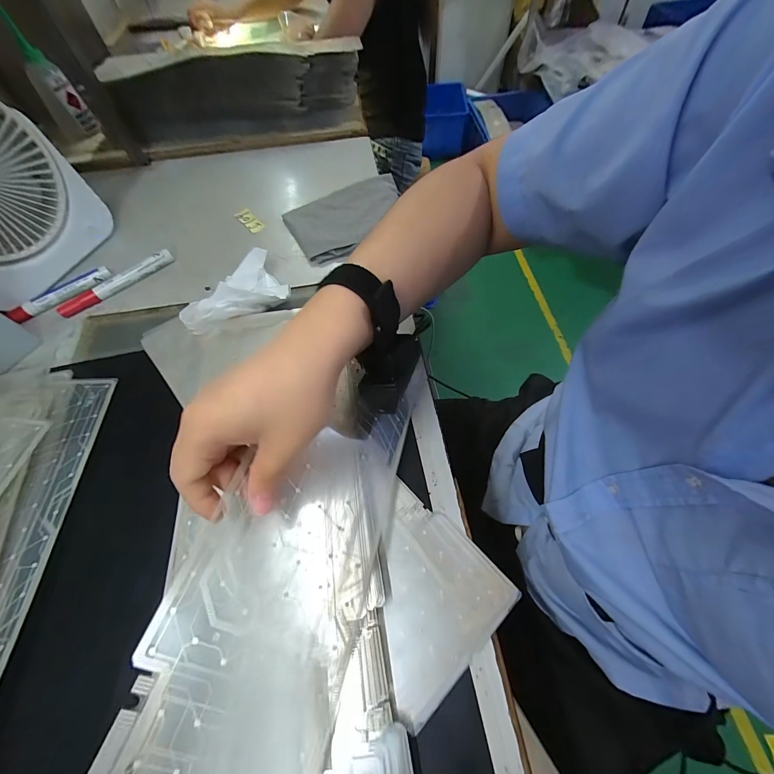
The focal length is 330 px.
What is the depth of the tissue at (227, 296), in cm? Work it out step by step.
Edges: (183, 323), (267, 251)
Actual size parallel to the image plane: about 12.3 cm
Size in pixels = sqrt((267 - 183)^2 + (323 - 251)^2) = 111 px
Distance = focal length * actual size / size in pixels = 330 * 12.3 / 111 = 36.6 cm
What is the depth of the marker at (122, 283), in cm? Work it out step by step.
Edges: (59, 315), (171, 255)
Actual size parallel to the image plane: about 15.6 cm
Size in pixels = sqrt((171 - 59)^2 + (315 - 255)^2) = 127 px
Distance = focal length * actual size / size in pixels = 330 * 15.6 / 127 = 40.5 cm
